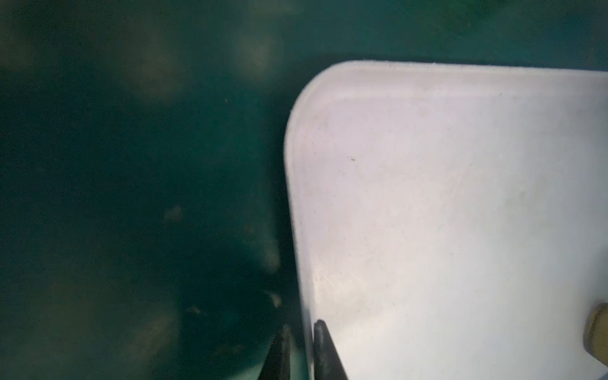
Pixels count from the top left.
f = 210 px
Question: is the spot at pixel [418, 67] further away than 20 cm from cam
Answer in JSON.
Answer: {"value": false}

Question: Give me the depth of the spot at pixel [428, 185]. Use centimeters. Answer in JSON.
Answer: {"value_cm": 11.8}

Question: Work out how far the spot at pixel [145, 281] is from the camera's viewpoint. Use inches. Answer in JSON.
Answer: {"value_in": 3.3}

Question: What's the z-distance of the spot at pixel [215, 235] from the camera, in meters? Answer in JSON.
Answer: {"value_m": 0.089}

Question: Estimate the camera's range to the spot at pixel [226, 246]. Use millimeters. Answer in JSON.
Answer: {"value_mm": 91}

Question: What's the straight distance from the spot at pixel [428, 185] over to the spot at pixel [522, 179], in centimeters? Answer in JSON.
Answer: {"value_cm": 7.6}

